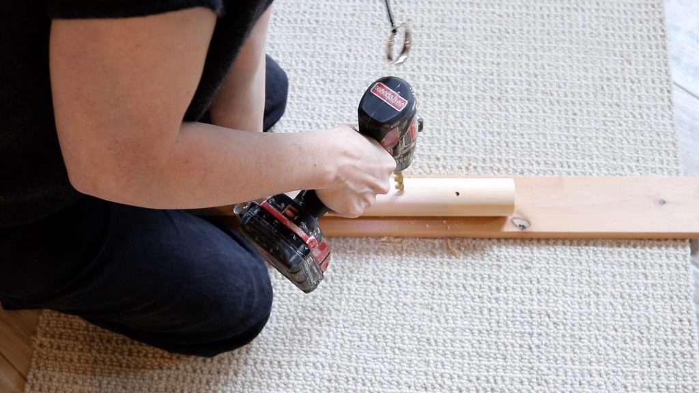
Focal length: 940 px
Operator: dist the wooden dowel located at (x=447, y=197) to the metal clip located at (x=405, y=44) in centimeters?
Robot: 26.8
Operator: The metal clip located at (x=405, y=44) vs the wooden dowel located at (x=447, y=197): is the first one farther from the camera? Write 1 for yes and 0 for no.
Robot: 0
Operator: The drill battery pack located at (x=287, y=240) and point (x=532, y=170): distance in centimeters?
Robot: 40.8
